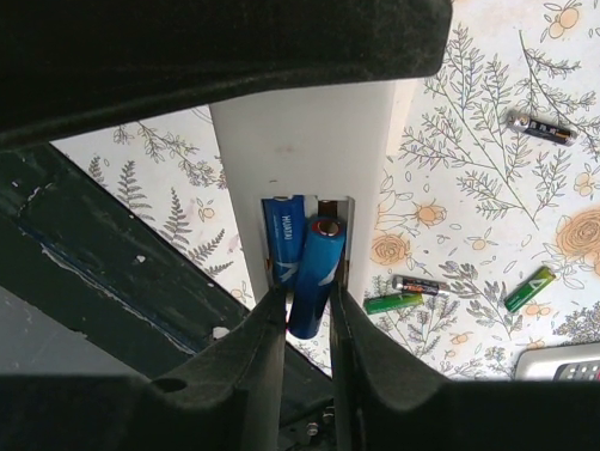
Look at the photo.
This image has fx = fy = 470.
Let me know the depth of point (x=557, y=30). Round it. 24 cm or so.
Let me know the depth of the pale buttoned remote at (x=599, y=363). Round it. 38 cm or so.
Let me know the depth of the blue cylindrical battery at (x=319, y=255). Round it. 12 cm or so.
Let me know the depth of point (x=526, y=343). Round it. 39 cm or so.
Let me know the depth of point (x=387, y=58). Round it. 7 cm or so.
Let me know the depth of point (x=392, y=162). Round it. 29 cm or so.
